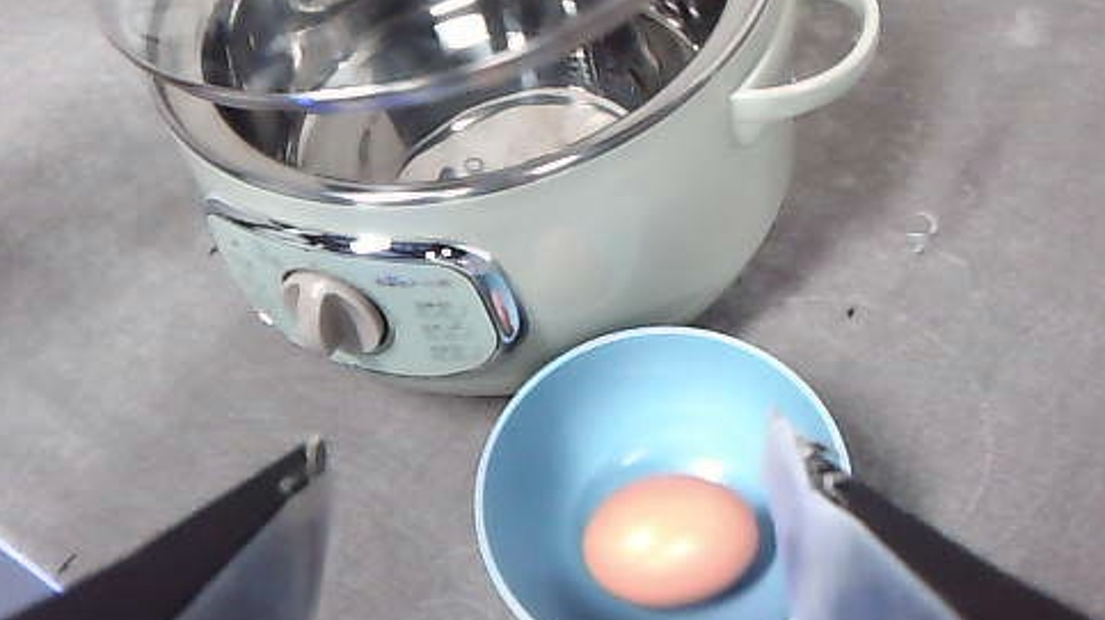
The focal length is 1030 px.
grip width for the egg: 59 millimeters.
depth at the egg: 336 millimeters.
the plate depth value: 373 millimeters.
